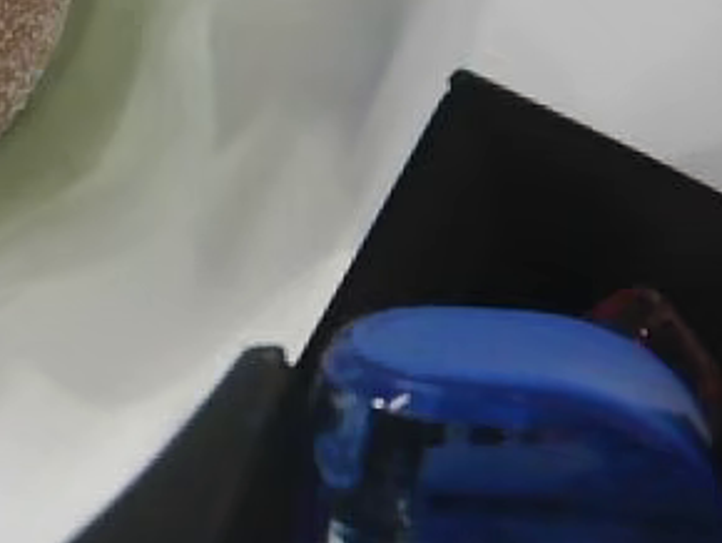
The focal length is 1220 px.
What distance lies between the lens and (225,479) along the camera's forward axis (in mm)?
95

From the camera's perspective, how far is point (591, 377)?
0.11 m

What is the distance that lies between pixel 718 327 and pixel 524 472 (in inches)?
2.90

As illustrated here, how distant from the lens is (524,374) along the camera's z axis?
108 millimetres

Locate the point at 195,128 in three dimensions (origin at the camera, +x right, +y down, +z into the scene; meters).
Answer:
(-0.033, -0.029, 0.253)

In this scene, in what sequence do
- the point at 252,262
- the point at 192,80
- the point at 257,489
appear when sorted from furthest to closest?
the point at 252,262 > the point at 192,80 > the point at 257,489

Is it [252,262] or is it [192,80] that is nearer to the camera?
[192,80]

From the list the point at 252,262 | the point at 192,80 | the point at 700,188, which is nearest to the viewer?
the point at 700,188

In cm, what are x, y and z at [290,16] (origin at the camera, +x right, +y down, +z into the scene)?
(-1.8, -6.5, 30.9)

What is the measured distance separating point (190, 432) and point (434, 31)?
21.3cm

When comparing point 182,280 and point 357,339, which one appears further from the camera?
point 182,280

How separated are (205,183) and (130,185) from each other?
0.02 m

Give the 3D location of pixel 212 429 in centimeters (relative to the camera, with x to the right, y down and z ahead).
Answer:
(-1.2, 1.2, 10.2)

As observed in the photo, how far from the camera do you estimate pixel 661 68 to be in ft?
0.94

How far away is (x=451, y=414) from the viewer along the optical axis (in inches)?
4.27

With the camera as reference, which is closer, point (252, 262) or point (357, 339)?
point (357, 339)

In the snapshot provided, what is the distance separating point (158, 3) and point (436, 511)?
0.23 meters

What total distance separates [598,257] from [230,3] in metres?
0.17

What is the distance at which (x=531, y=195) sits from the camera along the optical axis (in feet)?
0.59

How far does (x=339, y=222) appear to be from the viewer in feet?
0.97

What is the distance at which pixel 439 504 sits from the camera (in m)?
0.11

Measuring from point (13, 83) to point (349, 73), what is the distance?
0.08m

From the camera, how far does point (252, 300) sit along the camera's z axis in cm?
29.7
